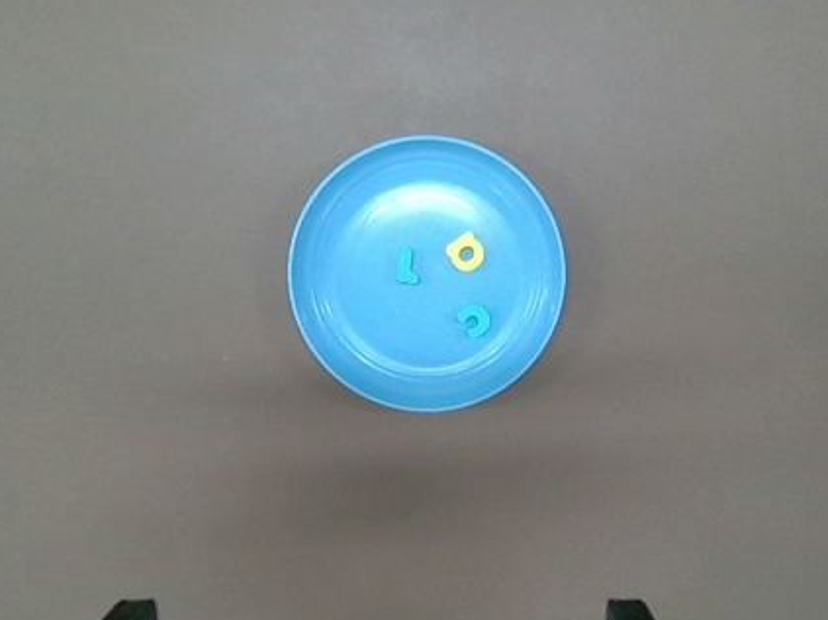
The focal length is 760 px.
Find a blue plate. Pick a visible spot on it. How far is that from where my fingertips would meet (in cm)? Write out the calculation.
Where the fingertips would meet: pixel (385, 616), depth ≈ 16.4 cm
Blue plate: pixel (429, 257), depth ≈ 55.6 cm
Ahead = object depth - fingertip depth = 55.6 - 16.4 = 39.2 cm
Right of the fingertips ≈ 0.8 cm
Down from the fingertips ≈ -11.5 cm
Total distance = √(ahead² + right² + down²) = √(39.2² + 0.8² + (-11.5)²) = 40.9 cm
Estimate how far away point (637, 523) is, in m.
0.596
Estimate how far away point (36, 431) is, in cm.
58.4
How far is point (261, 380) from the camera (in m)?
0.578
